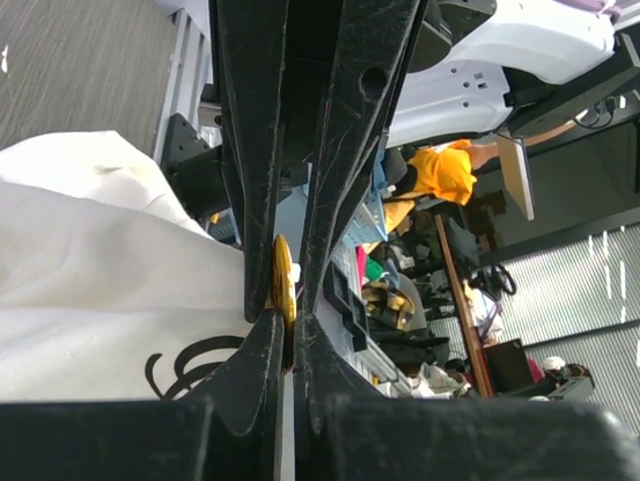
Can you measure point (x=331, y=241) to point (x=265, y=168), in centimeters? Around 3.2 centimeters, point to point.
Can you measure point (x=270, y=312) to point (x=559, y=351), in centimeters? Around 438.6 centimeters, point to point.
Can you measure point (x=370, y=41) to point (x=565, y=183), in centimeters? Around 483.3 centimeters, point to point.
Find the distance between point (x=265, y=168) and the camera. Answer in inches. 5.9 inches, roughly.
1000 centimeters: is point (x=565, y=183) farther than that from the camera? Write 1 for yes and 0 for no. 0
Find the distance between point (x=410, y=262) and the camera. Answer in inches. That's 136.6 inches.
